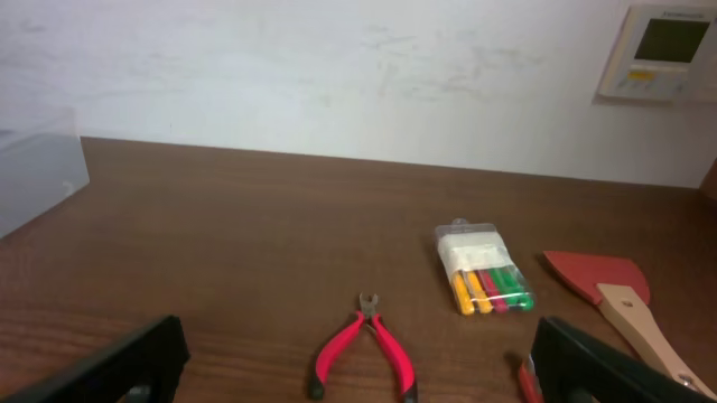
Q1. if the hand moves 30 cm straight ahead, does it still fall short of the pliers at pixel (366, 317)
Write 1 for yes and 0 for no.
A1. 0

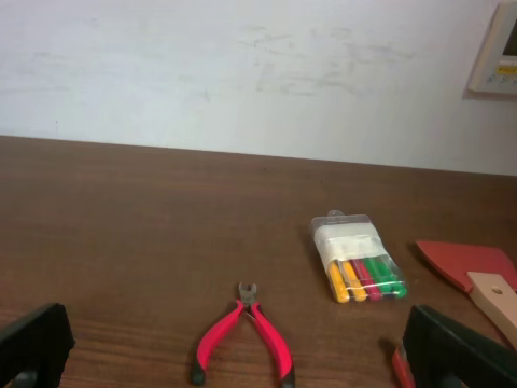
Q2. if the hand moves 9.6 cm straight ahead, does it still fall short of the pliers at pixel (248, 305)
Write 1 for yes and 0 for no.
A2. 1

